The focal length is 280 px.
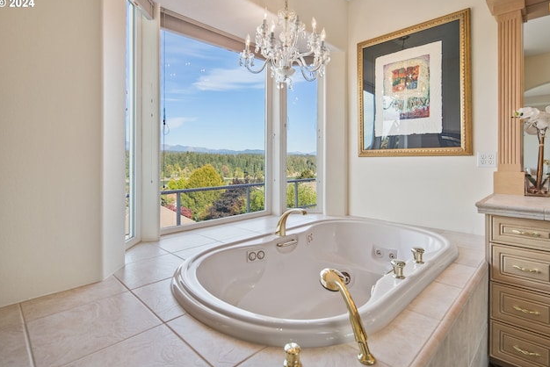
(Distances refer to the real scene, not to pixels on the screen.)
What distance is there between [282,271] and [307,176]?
4.51 ft

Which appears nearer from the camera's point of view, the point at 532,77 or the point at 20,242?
the point at 20,242

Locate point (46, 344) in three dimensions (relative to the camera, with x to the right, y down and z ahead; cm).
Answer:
(-69, 49, 85)

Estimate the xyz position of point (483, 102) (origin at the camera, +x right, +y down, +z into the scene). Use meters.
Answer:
(1.51, -0.59, 2.01)

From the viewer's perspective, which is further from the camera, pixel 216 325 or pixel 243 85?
pixel 243 85

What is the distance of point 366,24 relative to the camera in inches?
103

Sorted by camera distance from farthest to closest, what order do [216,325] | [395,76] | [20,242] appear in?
[395,76], [20,242], [216,325]

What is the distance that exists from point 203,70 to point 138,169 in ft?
3.48

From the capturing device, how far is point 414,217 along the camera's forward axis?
2394 mm

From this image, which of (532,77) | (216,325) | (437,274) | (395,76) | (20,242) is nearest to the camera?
(216,325)

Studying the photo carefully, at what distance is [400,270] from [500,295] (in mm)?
758

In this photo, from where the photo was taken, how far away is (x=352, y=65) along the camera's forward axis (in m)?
2.74

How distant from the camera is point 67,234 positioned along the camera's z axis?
122 cm

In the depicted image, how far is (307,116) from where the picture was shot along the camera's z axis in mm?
3015

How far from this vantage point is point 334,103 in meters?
2.80

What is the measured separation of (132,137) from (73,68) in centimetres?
79

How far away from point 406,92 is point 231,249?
1940mm

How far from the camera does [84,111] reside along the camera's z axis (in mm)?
1249

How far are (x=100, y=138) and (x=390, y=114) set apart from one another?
7.28 ft

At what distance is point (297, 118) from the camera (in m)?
3.00

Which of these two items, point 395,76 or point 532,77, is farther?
point 395,76

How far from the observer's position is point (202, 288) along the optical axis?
1147 mm

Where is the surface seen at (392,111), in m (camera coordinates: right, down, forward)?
(1.04, -0.64, 2.46)
